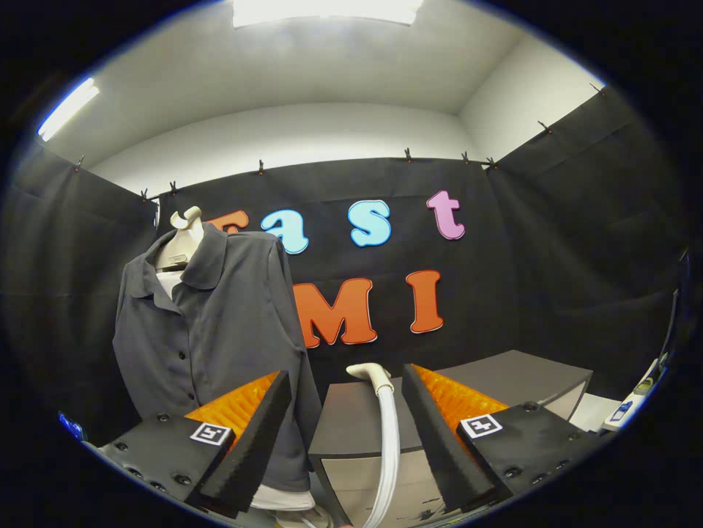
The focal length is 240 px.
Depth comparison of the cream-coloured mannequin torso seen at column 182, row 239 and the spot at pixel column 199, row 160: the farther is the spot at pixel column 199, row 160.
The additional distance from the camera to the spot at pixel column 356, row 391, beyond the spot at pixel column 329, row 424, is 14.2 cm.
In the real scene, the spot at pixel column 233, row 118 and the cream-coloured mannequin torso seen at column 182, row 239 are separated by 200.8 cm, point to point.
Comparing the spot at pixel column 419, row 309 and the spot at pixel column 233, row 118, the smaller distance from the camera belongs to the spot at pixel column 419, row 309.
The distance between the lens and the spot at pixel column 195, row 171 is 140.9 cm.
Seen from the camera, the spot at pixel column 316, row 225 lies at a depth of 110.1 cm.
The vector from the spot at pixel column 195, row 171 to the spot at pixel column 316, row 225 has a length of 120.9 cm.
